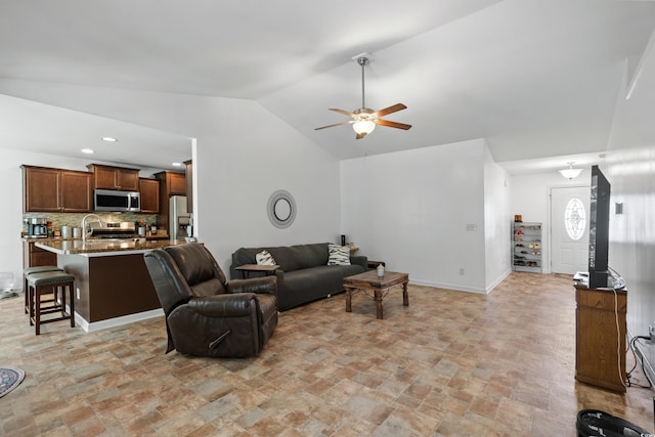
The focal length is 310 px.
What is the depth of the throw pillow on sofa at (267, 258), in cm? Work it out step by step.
Opposite edges: (255, 262), (276, 262)
Real size ≈ 31.6 cm
Size in pixels = 276 − 255 = 21 px
Depth = focal length × real size / size in pixels = 310 × 31.6 / 21 = 466.5 cm
